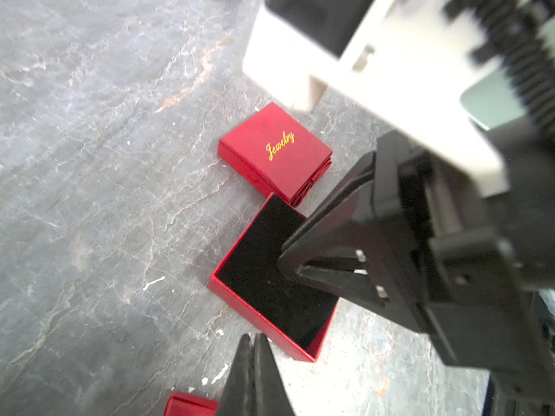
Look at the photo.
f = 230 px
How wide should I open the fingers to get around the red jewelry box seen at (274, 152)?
8.9 centimeters

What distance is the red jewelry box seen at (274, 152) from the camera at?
22.2 centimeters

